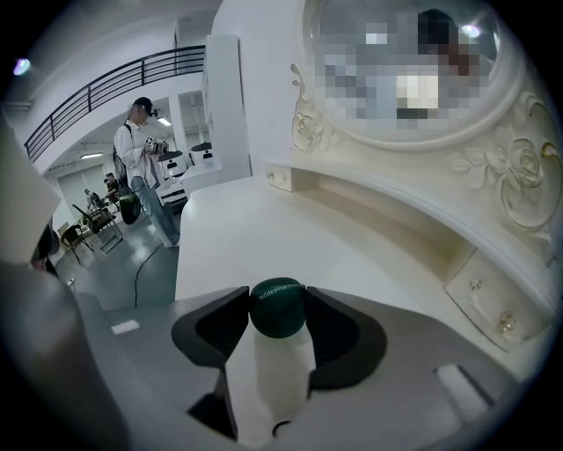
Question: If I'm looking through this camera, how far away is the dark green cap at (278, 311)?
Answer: Approx. 8.7 cm

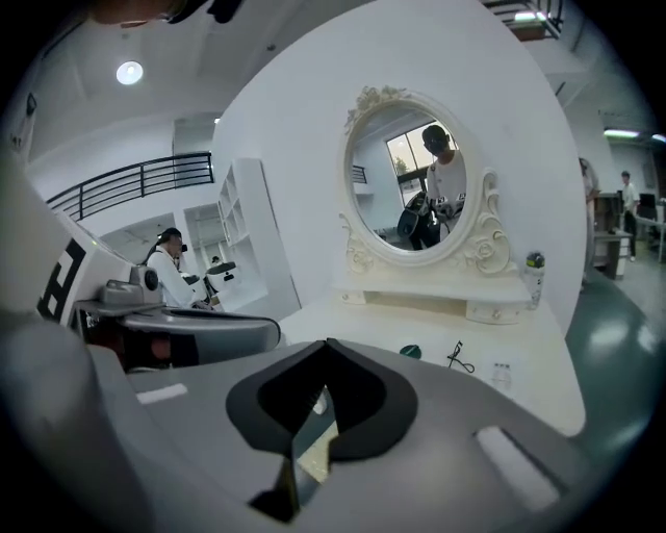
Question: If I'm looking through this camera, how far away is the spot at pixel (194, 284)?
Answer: Approx. 191.6 cm

